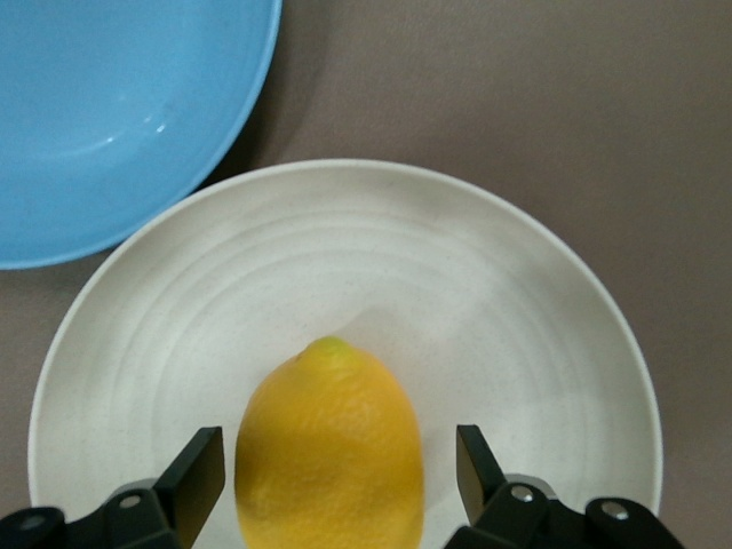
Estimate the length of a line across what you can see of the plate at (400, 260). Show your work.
Physical size ~ 20.3 cm
Edge pixels: (49, 353), (639, 353)
Apparent size = 639 - 49 = 590 px
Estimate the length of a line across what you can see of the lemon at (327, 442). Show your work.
Physical size ~ 5.8 cm
Edge pixels: (237, 442), (420, 442)
Apparent size = 420 - 237 = 183 px
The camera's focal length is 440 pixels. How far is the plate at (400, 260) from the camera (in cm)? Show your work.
Distance from the camera = focal length * physical size / apparent size = 440 * 20.3 / 590 = 15.1 cm
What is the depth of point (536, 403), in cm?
17.3
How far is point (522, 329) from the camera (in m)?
0.17
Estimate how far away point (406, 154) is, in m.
0.17
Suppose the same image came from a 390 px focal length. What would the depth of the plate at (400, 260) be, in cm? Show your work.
Distance from the camera = focal length * physical size / apparent size = 390 * 20.3 / 590 = 13.4 cm
